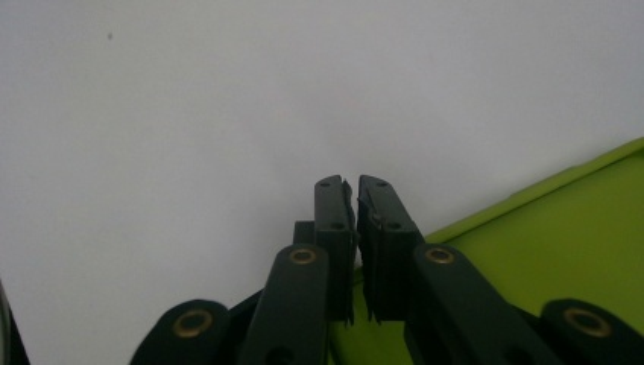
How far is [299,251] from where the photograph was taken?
7.3 centimetres

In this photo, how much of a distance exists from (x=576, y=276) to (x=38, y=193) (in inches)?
8.08

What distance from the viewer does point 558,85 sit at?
15.8 centimetres

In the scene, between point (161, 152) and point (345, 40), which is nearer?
point (161, 152)

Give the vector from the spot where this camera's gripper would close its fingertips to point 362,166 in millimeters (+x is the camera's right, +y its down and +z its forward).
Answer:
(8, -13, 27)

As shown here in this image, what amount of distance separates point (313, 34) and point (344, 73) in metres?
0.028

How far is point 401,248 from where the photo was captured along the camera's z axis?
0.247ft

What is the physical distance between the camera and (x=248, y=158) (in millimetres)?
137

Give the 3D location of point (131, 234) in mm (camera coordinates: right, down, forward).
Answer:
(-73, 20, 126)

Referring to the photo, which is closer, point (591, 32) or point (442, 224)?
point (442, 224)

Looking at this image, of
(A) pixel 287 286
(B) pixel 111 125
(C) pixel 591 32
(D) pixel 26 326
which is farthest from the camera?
(C) pixel 591 32

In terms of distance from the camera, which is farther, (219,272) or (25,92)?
(25,92)

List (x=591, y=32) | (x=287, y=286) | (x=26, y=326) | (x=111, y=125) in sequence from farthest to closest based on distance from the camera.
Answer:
(x=591, y=32)
(x=111, y=125)
(x=26, y=326)
(x=287, y=286)

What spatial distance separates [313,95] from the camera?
0.149 meters

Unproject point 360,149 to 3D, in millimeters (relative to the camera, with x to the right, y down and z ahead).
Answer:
(17, -14, 141)

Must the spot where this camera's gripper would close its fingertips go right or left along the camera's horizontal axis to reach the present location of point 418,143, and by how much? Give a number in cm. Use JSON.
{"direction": "right", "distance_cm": 3.3}

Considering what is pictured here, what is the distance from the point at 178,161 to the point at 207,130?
0.018 m

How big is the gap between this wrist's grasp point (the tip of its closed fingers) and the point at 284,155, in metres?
0.039

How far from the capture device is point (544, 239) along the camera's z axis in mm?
123

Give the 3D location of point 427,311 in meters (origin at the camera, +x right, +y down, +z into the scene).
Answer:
(0.021, 0.025, 0.064)

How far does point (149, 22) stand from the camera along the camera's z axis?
0.163 meters

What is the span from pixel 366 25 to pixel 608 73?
122 millimetres

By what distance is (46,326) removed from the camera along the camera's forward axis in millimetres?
115

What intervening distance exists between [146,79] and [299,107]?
0.236ft

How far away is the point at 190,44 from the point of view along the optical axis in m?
0.158

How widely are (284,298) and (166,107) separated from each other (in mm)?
119

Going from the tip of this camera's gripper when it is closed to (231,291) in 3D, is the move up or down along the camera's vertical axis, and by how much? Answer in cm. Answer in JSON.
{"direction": "down", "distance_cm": 3.2}
